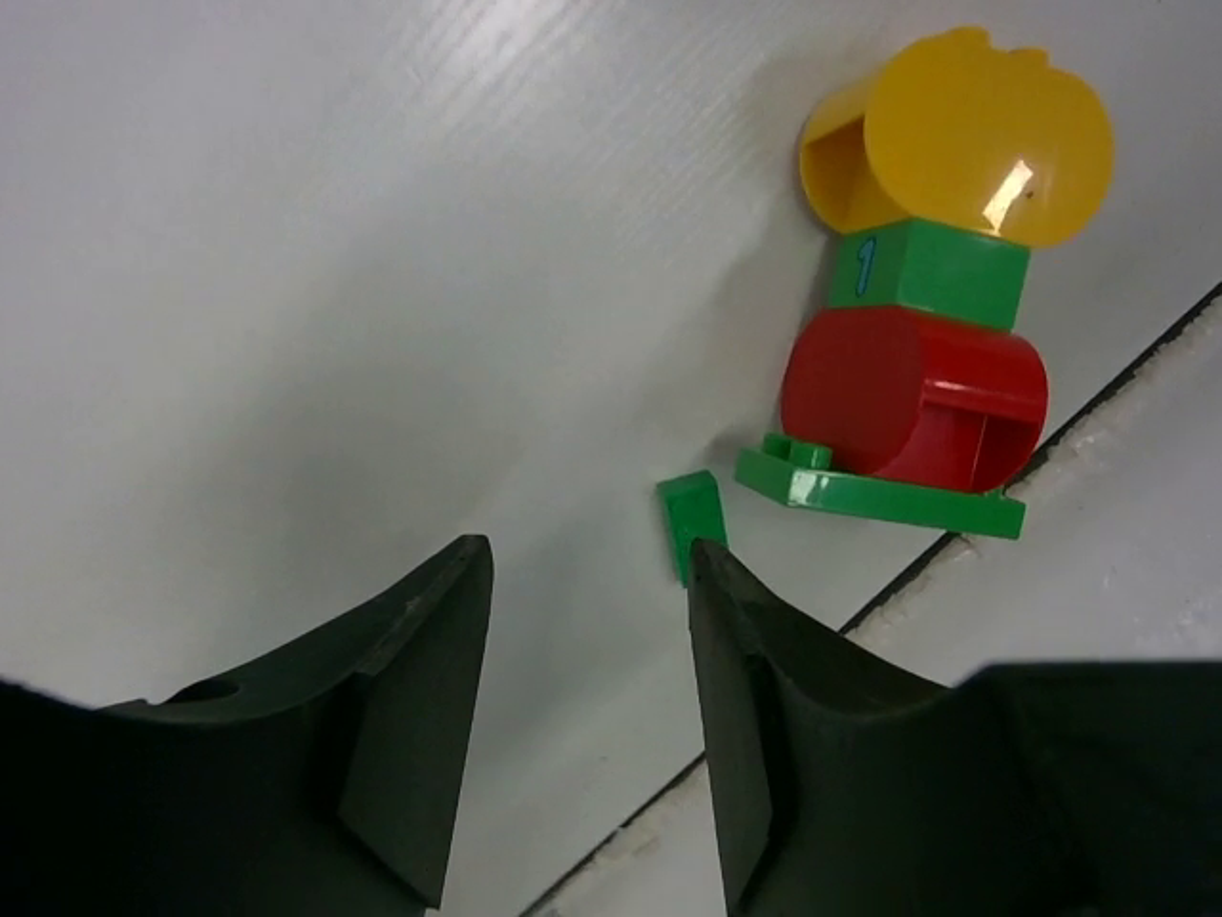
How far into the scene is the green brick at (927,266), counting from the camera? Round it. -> About 16 cm.
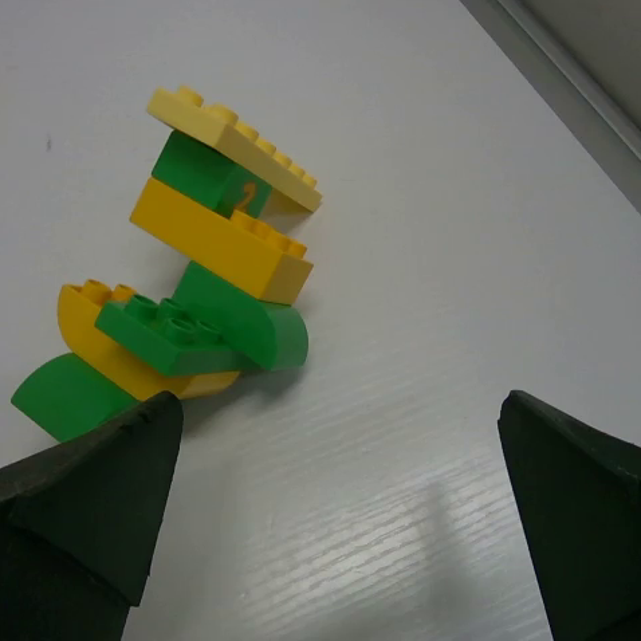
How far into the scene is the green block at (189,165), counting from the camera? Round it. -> About 20 cm.
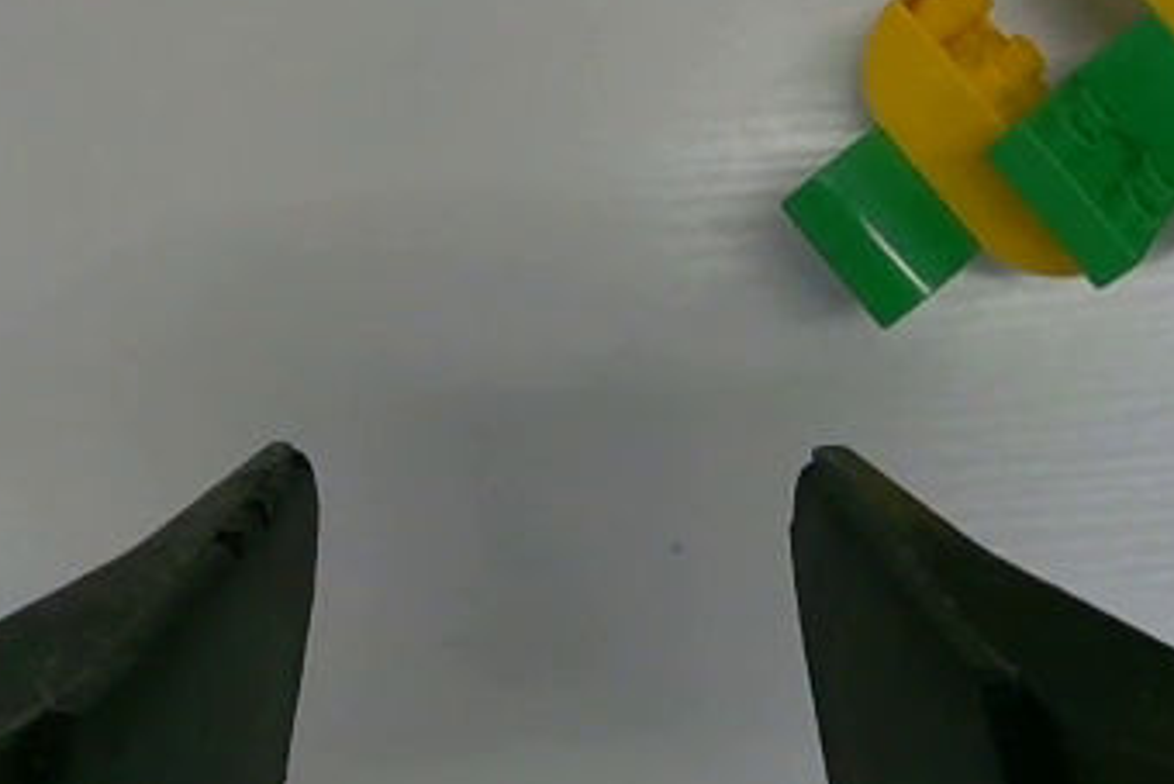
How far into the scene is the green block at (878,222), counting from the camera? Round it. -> About 26 cm.
